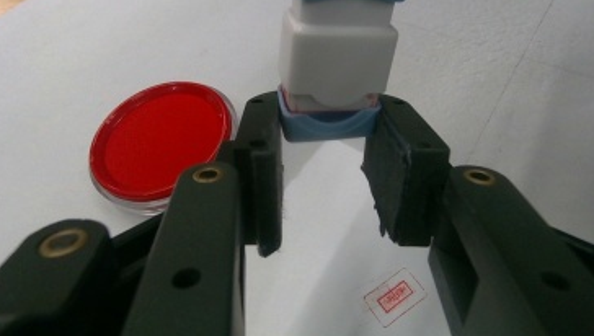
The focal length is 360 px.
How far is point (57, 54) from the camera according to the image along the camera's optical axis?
0.865 feet

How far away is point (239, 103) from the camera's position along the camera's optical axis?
0.692 feet

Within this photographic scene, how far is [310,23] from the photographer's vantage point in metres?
0.085

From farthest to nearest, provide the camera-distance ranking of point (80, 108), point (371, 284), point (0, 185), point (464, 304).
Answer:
point (80, 108) > point (0, 185) > point (371, 284) > point (464, 304)

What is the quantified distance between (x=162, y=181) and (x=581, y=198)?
190mm

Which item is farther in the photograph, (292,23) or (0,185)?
(0,185)

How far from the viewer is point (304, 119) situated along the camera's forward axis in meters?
0.102

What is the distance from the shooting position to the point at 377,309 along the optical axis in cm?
14.0

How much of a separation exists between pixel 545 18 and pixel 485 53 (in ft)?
0.168

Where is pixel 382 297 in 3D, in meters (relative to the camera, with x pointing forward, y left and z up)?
(0.142, -0.034, -0.052)

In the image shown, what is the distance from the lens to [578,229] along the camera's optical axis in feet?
0.479

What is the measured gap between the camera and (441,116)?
7.33 inches

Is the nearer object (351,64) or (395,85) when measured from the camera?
(351,64)

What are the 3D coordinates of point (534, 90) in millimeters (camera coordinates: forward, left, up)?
(187, -128, 42)

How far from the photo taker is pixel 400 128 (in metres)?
0.090

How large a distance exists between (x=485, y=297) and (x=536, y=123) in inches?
5.95

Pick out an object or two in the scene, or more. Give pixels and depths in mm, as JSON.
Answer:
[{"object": "red dish", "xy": [162, 141], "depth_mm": 187}, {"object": "blue-and-white stamp block", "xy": [338, 51], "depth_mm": 88}]

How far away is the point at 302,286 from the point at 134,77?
18.0 centimetres
